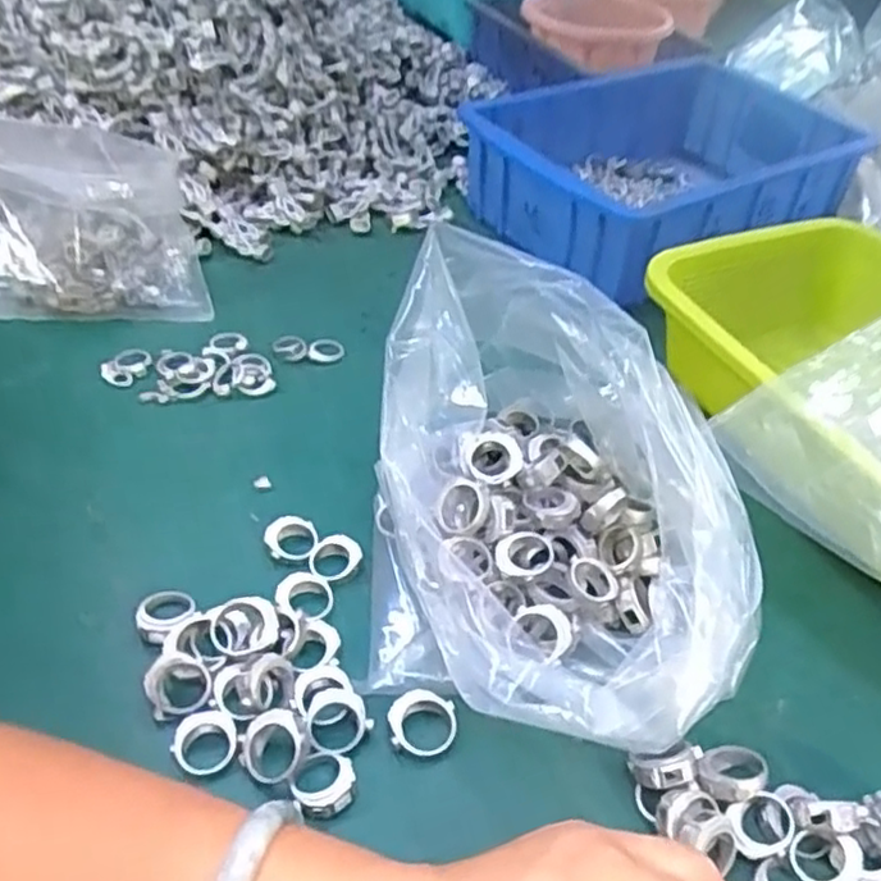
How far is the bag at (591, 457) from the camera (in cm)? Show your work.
Edge pixels: (568, 273), (568, 736)
True size ≈ 21.0 cm
Size in pixels = 736 - 273 = 463 px
Focal length ≈ 820 px
Depth = focal length * true size / size in pixels = 820 * 21.0 / 463 = 37.2 cm
